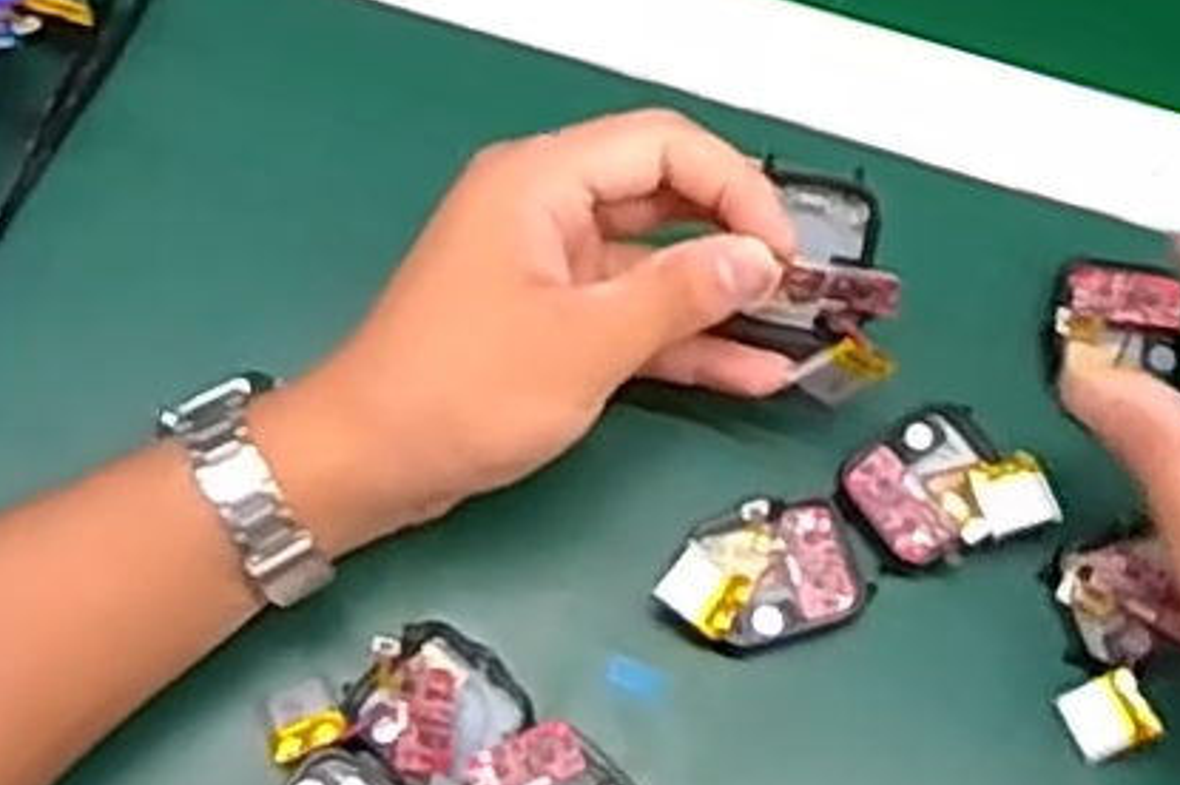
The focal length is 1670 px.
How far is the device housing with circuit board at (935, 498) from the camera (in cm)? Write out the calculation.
Edges: (850, 517), (1027, 453)
True size ~ 5.1 cm
Size in the image = sqrt((1027 - 850)**2 + (517 - 453)**2) = 188 px
Distance from the camera = focal length * true size / size in the image = 1670 * 5.1 / 188 = 45.3 cm
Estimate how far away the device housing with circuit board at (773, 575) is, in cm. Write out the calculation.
Edges: (652, 588), (869, 588)
True size ~ 5.8 cm
Size in the image = 869 - 652 = 217 px
Distance from the camera = focal length * true size / size in the image = 1670 * 5.8 / 217 = 44.6 cm
